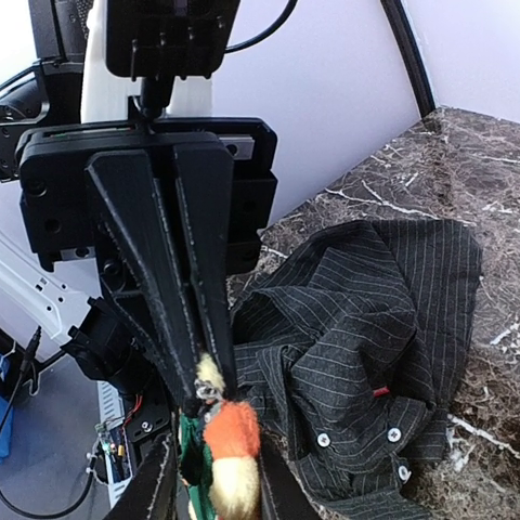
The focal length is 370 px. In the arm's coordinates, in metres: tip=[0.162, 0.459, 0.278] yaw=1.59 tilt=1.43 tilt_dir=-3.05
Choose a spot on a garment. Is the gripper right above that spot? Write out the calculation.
Garment: at (371, 335)
Spot straight below the gripper: (214, 448)
Error right in the image ≈ 0.058 m
Error up in the image ≈ 0.122 m
Image right, in the arm's axes = (cos(yaw), sin(yaw)) = (cos(1.59), sin(1.59)) = (-0.019, 1.000)
Image up, in the arm's axes = (-sin(yaw), cos(yaw)) = (-1.000, -0.019)
Move = error right · image right + error up · image up = 0.058 · (-0.019, 1.000) + 0.122 · (-1.000, -0.019) = (-0.123, 0.056) m
Goal = tip + move = (0.162, 0.459) + (-0.123, 0.056) = (0.039, 0.515) m
Distance to move = √((-0.123)² + 0.056²) = 0.135 m
Lined up (within 0.02 m)? 0.135 ≥ 0.02, so no
